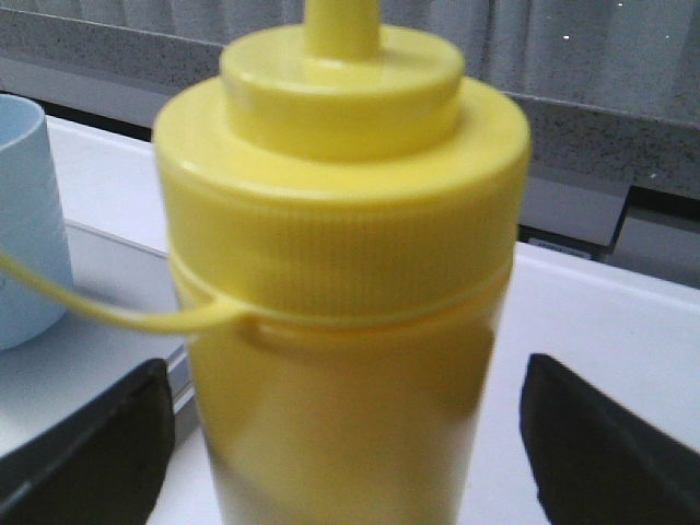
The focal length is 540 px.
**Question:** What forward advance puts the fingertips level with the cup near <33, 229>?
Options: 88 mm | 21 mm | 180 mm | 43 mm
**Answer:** 88 mm

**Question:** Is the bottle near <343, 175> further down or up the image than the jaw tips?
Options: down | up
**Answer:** up

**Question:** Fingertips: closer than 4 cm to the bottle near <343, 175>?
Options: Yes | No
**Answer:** No

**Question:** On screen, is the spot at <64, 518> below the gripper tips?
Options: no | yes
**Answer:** yes

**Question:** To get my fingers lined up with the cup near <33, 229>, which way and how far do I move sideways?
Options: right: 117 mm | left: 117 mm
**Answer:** left: 117 mm

